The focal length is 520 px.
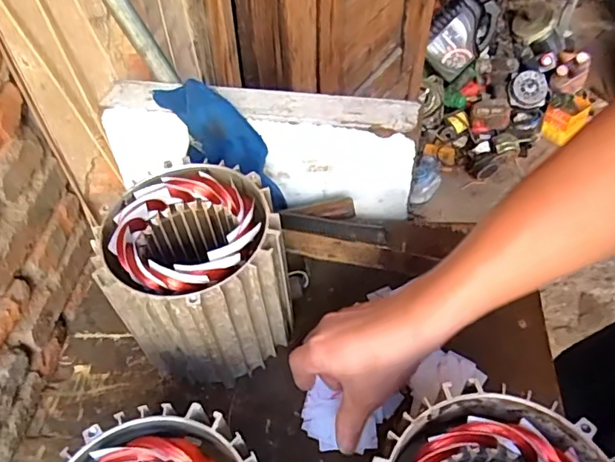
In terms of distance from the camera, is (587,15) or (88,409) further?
(587,15)

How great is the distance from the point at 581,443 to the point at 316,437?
0.732 feet

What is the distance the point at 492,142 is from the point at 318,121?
1.083 m

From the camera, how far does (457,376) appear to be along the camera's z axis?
0.476m

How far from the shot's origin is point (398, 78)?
1.211 meters

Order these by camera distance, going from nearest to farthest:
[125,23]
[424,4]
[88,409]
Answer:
[88,409] → [125,23] → [424,4]

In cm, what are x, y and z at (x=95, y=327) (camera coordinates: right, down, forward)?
(-21.5, 9.7, 52.8)

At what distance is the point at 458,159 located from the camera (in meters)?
1.574

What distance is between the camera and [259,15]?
830 mm

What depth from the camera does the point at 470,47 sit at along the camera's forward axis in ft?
4.809

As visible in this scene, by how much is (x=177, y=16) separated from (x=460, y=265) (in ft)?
1.898

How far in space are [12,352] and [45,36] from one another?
406mm

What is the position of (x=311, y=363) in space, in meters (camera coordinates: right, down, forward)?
(0.004, 0.106, 0.417)

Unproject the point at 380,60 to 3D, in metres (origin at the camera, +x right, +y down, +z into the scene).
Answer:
(0.154, -0.358, 1.096)

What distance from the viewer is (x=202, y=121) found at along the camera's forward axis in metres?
0.556

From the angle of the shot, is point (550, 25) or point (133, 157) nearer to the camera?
point (133, 157)

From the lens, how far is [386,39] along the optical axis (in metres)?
1.066

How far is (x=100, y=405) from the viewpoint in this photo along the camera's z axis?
1.573ft

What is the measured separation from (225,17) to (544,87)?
3.331 feet

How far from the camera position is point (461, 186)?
153.8 cm

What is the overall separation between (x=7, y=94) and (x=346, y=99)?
0.413 m

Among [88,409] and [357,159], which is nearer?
[88,409]

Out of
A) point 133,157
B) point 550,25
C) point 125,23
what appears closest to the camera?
point 125,23
